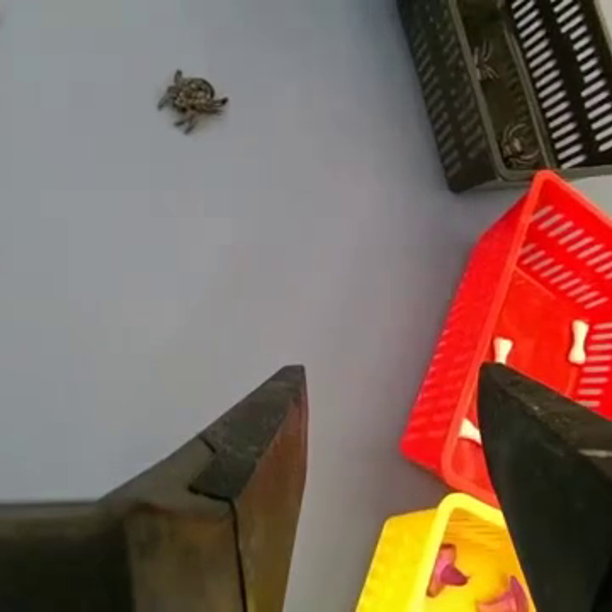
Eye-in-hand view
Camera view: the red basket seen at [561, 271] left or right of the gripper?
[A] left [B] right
[B]
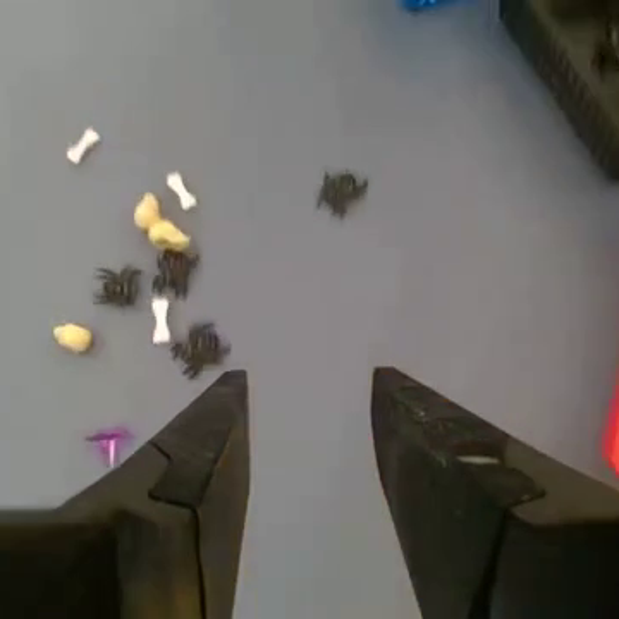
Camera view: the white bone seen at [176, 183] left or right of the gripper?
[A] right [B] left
[B]
